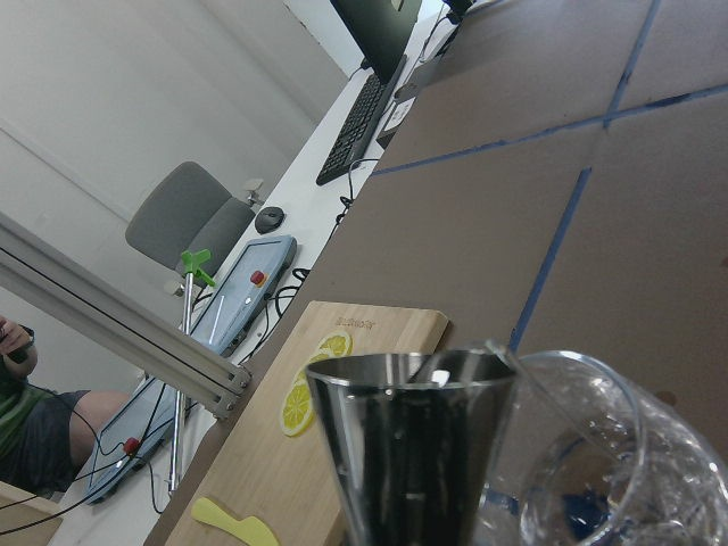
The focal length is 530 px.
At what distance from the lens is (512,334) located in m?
0.450

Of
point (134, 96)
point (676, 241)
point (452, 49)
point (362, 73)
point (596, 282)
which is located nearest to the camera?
point (676, 241)

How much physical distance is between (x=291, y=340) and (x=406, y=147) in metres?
0.360

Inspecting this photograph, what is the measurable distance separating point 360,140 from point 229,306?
0.483 m

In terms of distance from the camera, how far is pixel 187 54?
2.556 m

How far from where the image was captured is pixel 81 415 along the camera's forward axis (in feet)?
4.266

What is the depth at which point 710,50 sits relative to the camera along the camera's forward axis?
19.56 inches

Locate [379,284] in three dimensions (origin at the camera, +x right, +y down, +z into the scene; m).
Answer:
(0.018, 0.011, 0.639)

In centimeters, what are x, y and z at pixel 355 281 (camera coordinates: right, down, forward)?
(-1.2, 0.7, 68.0)

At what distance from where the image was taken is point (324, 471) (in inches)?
18.91

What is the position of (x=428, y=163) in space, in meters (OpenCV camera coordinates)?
(0.090, -0.159, 0.747)

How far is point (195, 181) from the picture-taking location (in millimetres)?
2241

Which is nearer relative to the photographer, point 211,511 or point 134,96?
point 211,511

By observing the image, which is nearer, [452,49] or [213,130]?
[452,49]

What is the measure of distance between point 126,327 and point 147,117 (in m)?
2.165

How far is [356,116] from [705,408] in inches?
46.58

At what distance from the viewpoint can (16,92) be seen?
216.9cm

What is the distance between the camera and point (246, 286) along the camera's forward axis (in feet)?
3.707

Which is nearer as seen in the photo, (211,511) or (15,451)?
(211,511)

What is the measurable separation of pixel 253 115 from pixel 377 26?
6.291 ft

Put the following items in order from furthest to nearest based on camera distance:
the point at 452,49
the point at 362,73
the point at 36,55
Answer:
the point at 36,55 → the point at 362,73 → the point at 452,49

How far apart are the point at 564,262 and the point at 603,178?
9.7cm

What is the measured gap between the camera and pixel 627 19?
0.622m
